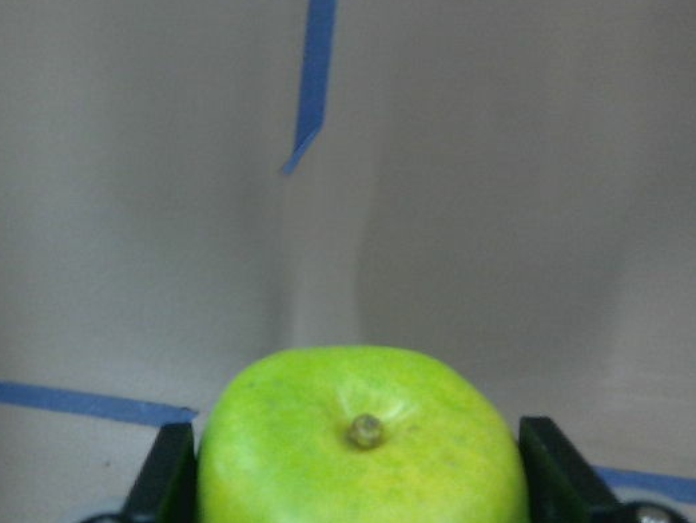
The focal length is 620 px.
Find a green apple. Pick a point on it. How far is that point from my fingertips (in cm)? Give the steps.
Where the fingertips would meet: at (353, 442), depth ~ 16.0 cm
Green apple: at (353, 442), depth ~ 13.3 cm
Ahead = object depth - fingertip depth = 13.3 - 16.0 = -2.7 cm
Right of the fingertips ~ -0.2 cm
Down from the fingertips ~ -1.0 cm
Distance = sqrt(ahead**2 + right**2 + down**2) = sqrt((-2.7)**2 + (-0.2)**2 + (-1.0)**2) = 2.9 cm
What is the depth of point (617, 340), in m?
0.216
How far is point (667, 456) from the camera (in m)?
0.219
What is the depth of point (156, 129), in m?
0.231
